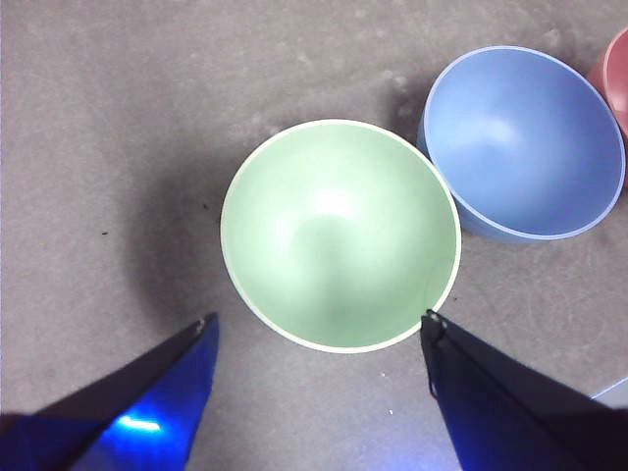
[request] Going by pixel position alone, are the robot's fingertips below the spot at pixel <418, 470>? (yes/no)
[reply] No
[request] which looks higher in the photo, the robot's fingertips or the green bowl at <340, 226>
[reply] The green bowl at <340, 226>
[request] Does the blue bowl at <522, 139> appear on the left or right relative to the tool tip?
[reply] right
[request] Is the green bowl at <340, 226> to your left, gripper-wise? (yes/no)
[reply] No
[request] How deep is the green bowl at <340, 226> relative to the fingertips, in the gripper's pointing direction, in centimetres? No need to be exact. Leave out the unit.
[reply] 22
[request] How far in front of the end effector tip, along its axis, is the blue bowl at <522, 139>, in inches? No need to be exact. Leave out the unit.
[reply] 11
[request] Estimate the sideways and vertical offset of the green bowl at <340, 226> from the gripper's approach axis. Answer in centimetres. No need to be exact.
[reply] right by 1, down by 4
